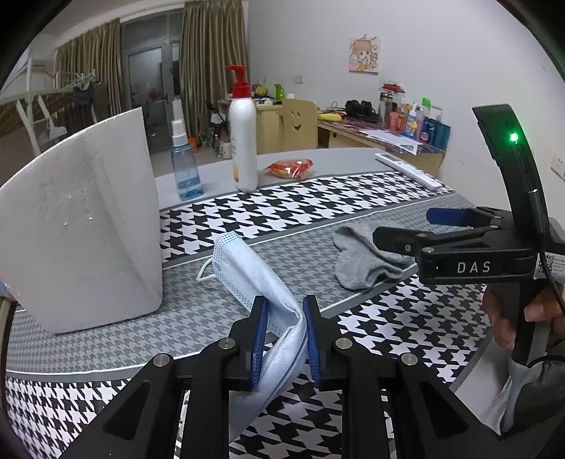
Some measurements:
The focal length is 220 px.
Between the surface at (224, 357) and the worktop at (317, 197), the nearer to the camera turns out to be the surface at (224, 357).
Of the pair the surface at (293, 355) and the mask at (254, 278), the one farther out is the mask at (254, 278).
Of the surface at (388, 143) and the surface at (352, 140), the more distant from the viewpoint is the surface at (352, 140).
The depth of the surface at (160, 337) is 14.9 cm.
As for the surface at (299, 310) and the surface at (374, 220), the farther away is the surface at (374, 220).
The distance of the mask at (254, 278) from the worktop at (317, 197) is about 23.0 cm.
